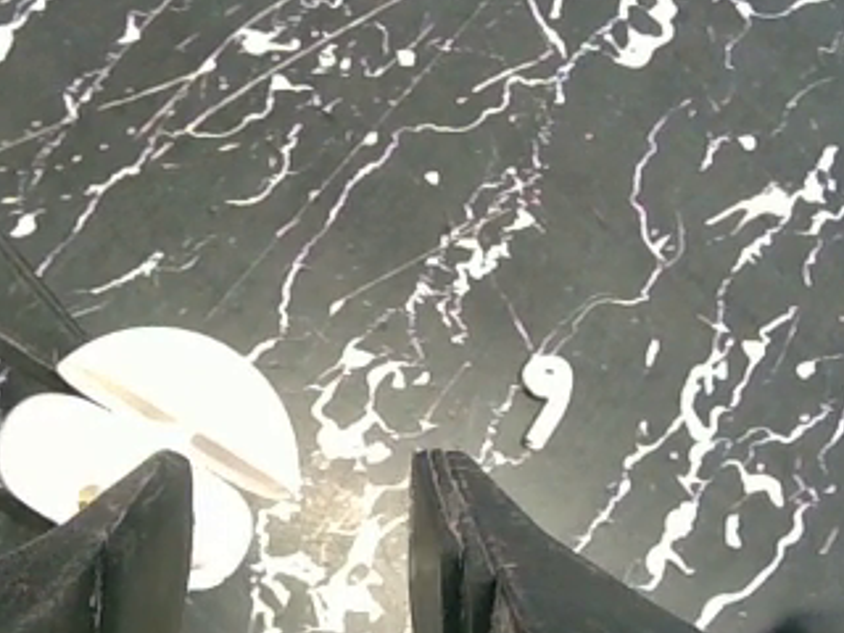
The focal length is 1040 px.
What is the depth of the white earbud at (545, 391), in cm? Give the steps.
Real span ~ 3.1 cm
Edge pixels: (545, 354), (545, 444)
Apparent span = 444 - 354 = 90 px
Distance = focal length * real span / apparent span = 1040 * 3.1 / 90 = 35.8 cm
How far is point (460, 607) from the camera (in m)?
0.09
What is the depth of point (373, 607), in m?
0.35
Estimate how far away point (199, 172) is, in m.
0.37
